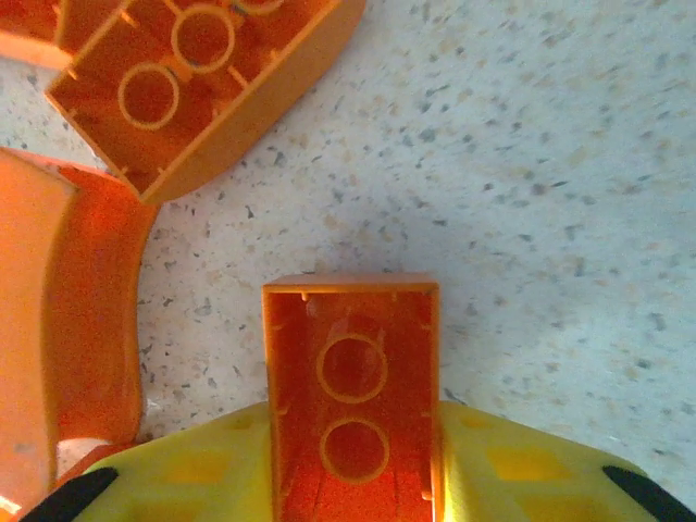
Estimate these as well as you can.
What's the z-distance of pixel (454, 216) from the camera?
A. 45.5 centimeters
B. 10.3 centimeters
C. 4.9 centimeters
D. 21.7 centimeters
B.
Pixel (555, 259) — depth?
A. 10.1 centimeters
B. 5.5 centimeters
A.
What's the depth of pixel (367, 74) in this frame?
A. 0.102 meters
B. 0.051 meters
A.
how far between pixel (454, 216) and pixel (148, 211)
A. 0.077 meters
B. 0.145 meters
A.
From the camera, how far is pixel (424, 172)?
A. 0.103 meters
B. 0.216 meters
A.
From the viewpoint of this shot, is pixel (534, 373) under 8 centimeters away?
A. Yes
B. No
B.
